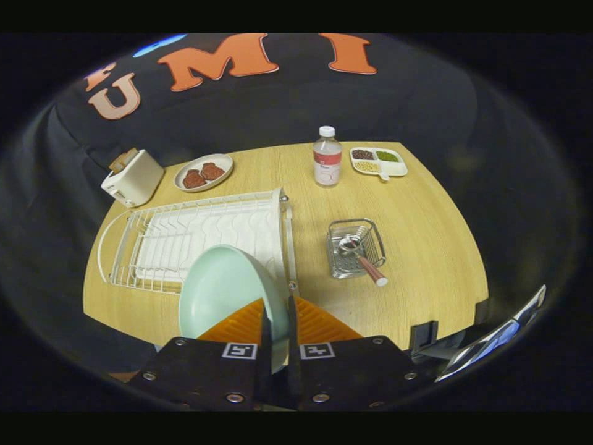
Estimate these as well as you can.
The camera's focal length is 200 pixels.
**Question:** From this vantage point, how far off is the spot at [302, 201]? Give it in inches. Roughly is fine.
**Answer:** 19 inches.

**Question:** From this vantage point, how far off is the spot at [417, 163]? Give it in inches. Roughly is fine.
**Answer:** 21 inches.

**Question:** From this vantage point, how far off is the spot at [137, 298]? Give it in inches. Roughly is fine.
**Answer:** 14 inches.

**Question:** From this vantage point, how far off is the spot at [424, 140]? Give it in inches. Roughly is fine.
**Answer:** 24 inches.

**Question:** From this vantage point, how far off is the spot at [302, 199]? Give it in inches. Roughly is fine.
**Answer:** 19 inches.

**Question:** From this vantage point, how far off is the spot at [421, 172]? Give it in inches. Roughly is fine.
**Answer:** 20 inches.

